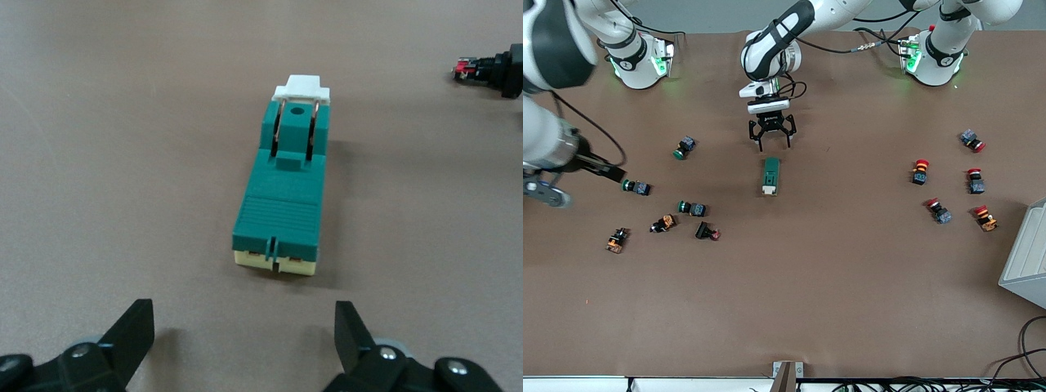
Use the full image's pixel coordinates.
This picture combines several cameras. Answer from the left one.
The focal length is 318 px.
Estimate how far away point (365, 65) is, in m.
0.356
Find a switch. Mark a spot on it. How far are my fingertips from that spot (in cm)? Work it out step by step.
Where the fingertips would meet: pixel (244, 319), depth: about 16.4 cm
Switch: pixel (282, 200), depth: about 17.1 cm
Forward = object depth - fingertip depth = 17.1 - 16.4 = 0.7 cm
Right of the fingertips: about 2.0 cm
Down from the fingertips: about -6.2 cm
Straight-line distance = sqrt(forward^2 + right^2 + down^2) = sqrt(0.7^2 + 2.0^2 + (-6.2)^2) = 6.6 cm
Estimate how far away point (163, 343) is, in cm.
14.9
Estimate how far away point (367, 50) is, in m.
0.383
